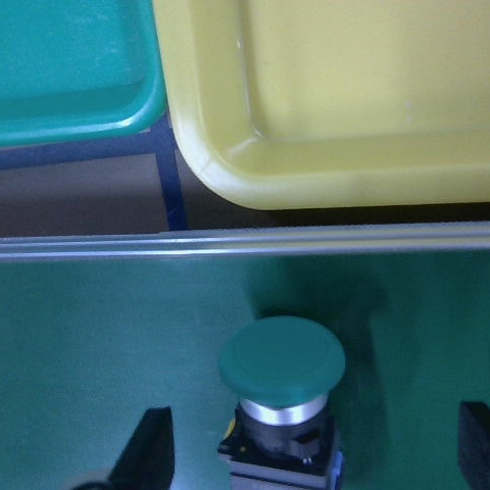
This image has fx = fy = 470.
Estimate the green button @ [281, 361]'s real width, not how big it looks in the image.

3.9 cm

